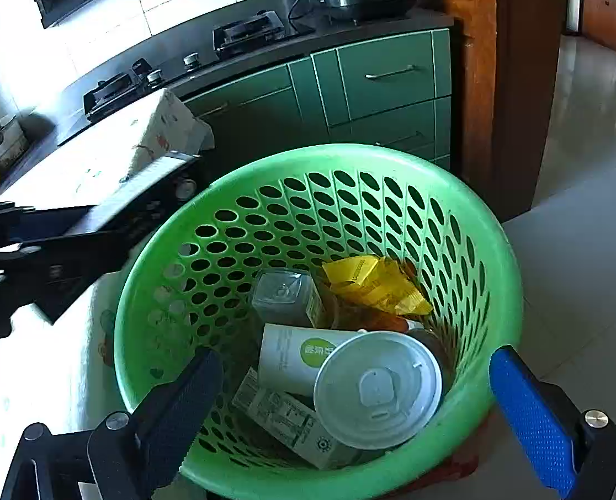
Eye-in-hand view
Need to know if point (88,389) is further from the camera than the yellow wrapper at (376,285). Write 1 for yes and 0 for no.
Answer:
0
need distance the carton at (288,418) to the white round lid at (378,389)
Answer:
Approximately 7.7 centimeters.
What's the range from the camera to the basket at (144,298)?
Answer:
Approximately 23.7 centimeters.
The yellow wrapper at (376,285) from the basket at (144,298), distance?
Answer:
Approximately 19.7 centimeters.
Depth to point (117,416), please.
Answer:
Approximately 7.2 centimeters.
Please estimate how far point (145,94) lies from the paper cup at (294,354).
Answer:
Approximately 77.8 centimeters.
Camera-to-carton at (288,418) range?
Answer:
Approximately 25.0 centimeters.
